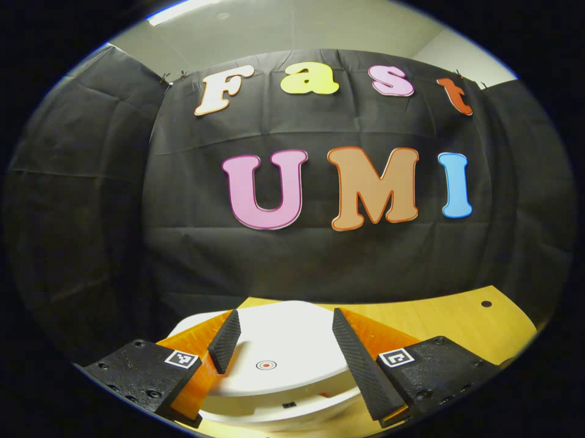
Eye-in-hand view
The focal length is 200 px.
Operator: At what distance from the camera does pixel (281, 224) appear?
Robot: The camera is 25.3 in from pixel (281, 224).
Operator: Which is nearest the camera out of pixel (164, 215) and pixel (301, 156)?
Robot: That's pixel (301, 156).
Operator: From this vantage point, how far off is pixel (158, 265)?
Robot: It's roughly 28.4 in from the lens.
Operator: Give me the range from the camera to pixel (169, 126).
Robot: Roughly 26.6 in from the viewpoint.
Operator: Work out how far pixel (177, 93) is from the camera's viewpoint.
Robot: Approximately 26.4 in.
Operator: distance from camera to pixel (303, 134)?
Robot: Somewhere near 23.2 in.
